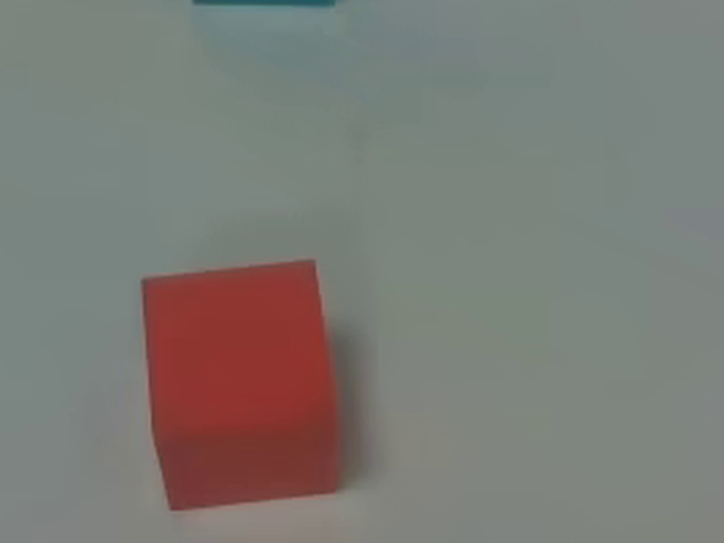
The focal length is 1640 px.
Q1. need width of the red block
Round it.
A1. 4 cm or so.

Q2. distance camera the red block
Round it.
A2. It's roughly 36 cm from the lens.

